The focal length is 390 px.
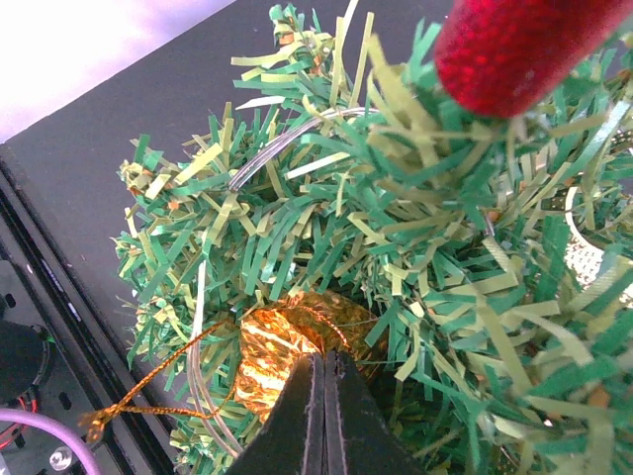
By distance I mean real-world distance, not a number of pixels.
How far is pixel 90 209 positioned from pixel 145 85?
0.169 metres

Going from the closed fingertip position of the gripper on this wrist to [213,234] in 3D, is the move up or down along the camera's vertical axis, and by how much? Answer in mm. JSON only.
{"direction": "up", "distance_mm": 34}

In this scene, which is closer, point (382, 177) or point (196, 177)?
point (382, 177)

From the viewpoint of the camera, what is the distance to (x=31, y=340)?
1.024ft

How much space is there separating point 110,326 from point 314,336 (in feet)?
1.034

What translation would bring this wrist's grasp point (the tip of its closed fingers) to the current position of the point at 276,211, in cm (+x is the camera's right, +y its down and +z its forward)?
(-1.2, -4.1, 0.8)

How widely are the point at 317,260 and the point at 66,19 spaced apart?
52.4cm

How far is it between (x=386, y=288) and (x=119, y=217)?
0.363 meters

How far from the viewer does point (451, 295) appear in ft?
0.245

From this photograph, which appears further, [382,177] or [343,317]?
[343,317]

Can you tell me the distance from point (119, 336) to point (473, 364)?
337mm

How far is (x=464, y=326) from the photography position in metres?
0.074

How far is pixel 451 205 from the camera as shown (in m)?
0.067

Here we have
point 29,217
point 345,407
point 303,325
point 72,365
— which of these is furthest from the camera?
point 29,217

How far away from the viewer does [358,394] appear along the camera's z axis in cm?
7.0

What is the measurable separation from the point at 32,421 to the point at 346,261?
322 mm

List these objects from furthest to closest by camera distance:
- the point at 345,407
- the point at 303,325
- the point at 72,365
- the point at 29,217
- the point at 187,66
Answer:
the point at 187,66 → the point at 29,217 → the point at 72,365 → the point at 303,325 → the point at 345,407

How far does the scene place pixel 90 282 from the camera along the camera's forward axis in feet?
1.183

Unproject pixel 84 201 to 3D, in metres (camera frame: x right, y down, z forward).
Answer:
(-0.235, -0.039, 0.397)

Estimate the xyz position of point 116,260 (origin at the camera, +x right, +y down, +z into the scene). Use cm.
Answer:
(-18.6, 2.1, 36.5)

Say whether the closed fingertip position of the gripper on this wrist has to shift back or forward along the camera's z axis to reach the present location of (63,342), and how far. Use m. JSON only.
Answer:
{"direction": "forward", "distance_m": 0.236}

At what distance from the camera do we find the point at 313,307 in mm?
98

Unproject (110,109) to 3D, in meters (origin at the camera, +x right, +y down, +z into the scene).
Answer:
(-0.235, -0.151, 0.447)

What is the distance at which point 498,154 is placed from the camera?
0.057m

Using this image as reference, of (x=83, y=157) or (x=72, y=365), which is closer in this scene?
(x=72, y=365)

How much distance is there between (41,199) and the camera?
0.405m

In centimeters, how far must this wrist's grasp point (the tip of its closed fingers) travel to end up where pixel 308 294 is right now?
2.0
